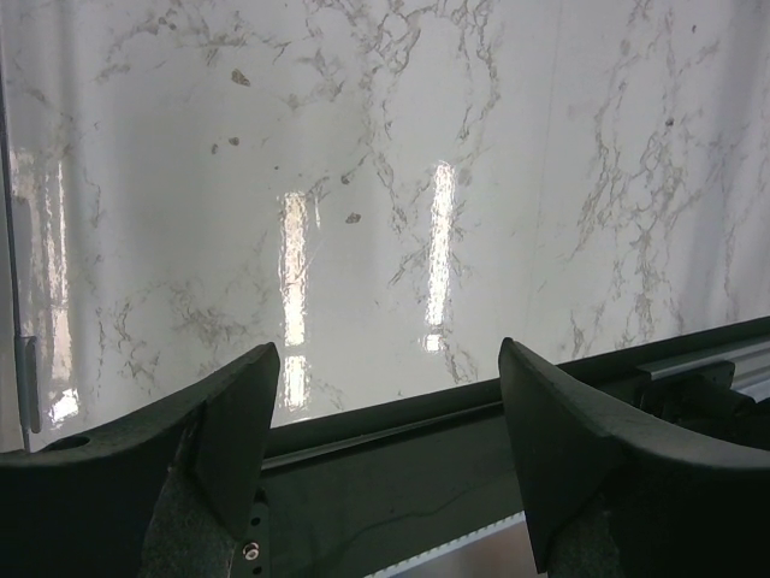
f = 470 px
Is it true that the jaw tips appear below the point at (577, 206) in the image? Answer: Yes.
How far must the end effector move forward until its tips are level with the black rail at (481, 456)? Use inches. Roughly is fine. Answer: For the fingertips to be even with the black rail at (481, 456), the arm must advance 3 in.
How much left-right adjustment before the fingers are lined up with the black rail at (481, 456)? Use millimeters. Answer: Seen from the wrist camera, the black rail at (481, 456) is offset from the fingertips by 82 mm to the right.
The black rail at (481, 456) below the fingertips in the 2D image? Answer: Yes.
